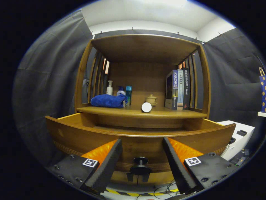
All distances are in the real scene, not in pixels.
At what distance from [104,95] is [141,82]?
0.328 metres

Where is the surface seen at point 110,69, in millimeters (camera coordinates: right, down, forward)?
(-196, -295, 727)

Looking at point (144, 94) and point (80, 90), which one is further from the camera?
point (144, 94)

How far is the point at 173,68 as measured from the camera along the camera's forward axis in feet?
2.172

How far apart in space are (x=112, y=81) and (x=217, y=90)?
1464mm

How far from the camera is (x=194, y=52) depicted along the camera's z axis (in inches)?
14.62

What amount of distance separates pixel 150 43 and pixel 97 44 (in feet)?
0.998

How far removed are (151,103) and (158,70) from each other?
31.7 cm

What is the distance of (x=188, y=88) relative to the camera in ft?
1.472

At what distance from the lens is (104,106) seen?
0.466 m

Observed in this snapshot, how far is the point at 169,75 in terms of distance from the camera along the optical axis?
0.539 meters

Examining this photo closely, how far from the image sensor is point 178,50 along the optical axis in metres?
0.423

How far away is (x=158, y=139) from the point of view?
151mm

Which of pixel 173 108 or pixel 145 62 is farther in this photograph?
pixel 145 62

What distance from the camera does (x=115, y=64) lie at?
2.360ft

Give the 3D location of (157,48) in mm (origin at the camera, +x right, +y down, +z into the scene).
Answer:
(138, -355, 448)

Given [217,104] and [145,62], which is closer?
[145,62]
